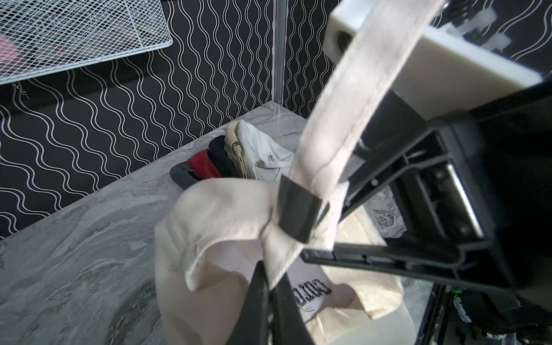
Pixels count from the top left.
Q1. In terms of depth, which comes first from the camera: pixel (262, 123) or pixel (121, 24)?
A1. pixel (121, 24)

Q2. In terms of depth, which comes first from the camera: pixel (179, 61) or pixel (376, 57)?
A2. pixel (376, 57)

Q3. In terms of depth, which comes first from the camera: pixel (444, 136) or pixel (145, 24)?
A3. pixel (444, 136)

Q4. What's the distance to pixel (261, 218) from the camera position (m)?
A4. 0.087 m

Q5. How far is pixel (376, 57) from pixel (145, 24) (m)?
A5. 0.418 m

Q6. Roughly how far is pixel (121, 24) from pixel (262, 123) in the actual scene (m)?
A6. 0.475 m

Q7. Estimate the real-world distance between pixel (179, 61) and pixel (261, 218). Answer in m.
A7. 0.579 m

